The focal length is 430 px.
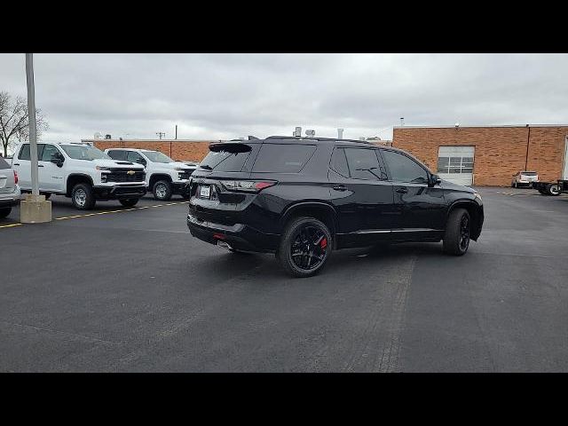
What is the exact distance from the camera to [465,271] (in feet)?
20.6

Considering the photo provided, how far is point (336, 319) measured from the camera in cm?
422

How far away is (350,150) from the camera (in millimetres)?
6363

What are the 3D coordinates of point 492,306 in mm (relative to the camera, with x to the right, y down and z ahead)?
(2272, 1022, 4652)

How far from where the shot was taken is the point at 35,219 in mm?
10398

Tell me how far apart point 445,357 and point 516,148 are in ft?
132

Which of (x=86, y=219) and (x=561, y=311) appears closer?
(x=561, y=311)

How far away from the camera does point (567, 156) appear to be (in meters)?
22.2

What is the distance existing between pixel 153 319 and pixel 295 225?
2.28 meters

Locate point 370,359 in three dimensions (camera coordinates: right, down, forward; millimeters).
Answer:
(676, 1147, 3328)

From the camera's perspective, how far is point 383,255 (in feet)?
24.3

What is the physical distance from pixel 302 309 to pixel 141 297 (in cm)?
183

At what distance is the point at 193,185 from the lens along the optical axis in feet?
20.8

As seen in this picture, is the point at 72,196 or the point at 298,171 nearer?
the point at 298,171

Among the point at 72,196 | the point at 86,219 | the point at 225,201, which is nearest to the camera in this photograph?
the point at 225,201

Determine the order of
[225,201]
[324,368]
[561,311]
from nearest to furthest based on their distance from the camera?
[324,368] < [561,311] < [225,201]

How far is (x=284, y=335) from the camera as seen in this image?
3.78m

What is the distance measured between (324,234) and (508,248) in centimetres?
439

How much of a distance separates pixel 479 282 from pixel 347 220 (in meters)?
1.92

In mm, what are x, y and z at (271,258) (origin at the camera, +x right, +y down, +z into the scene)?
(-212, 753, 7020)

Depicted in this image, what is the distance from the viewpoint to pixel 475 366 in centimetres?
321

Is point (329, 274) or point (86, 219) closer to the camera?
point (329, 274)

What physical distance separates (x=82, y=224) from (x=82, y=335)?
720 centimetres
